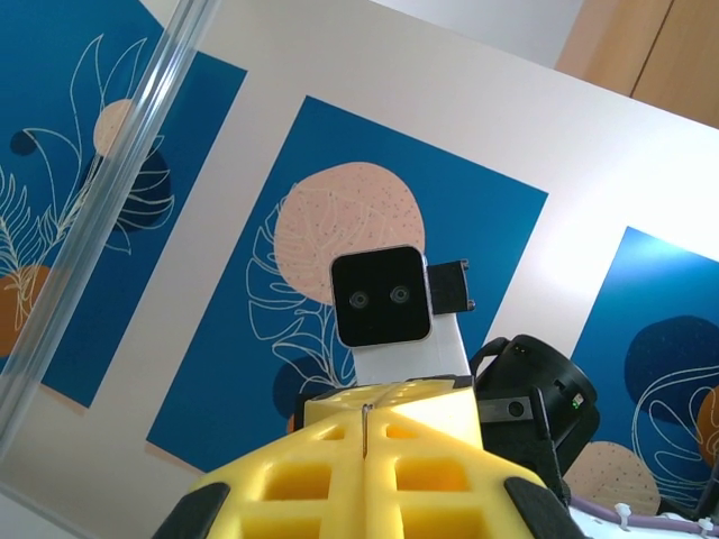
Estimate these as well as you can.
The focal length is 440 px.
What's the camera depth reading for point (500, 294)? Roughly 66.5 centimeters.
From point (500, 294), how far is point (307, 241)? Estimated: 30.9 centimeters.
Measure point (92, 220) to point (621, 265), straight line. It comes to 83.0 centimeters.
